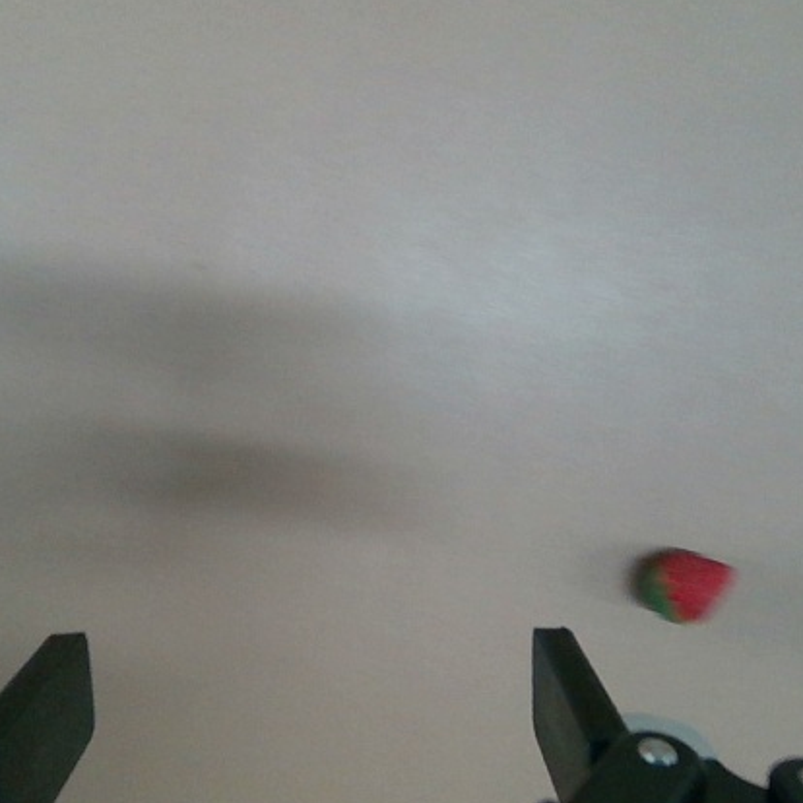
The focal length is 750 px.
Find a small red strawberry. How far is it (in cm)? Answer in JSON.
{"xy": [681, 586], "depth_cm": 34.9}
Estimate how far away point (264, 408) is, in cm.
35.3
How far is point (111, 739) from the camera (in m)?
0.37
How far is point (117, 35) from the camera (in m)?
0.33
